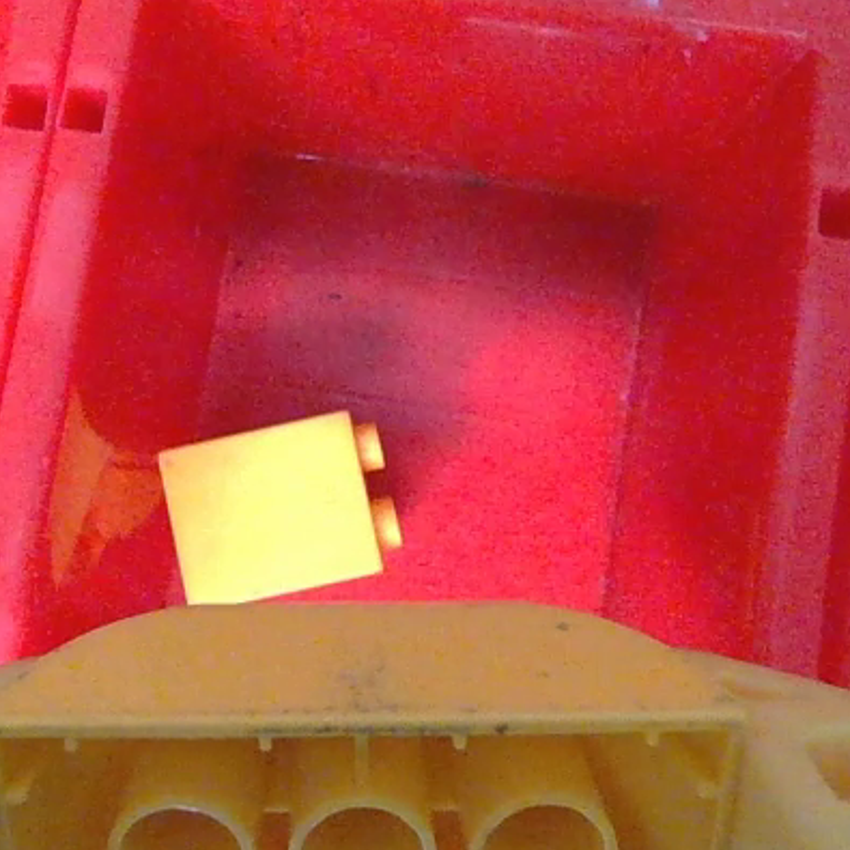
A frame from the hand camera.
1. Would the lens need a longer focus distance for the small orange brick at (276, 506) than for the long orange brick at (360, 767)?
Yes.
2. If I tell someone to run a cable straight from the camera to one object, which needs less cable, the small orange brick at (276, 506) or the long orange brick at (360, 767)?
The long orange brick.
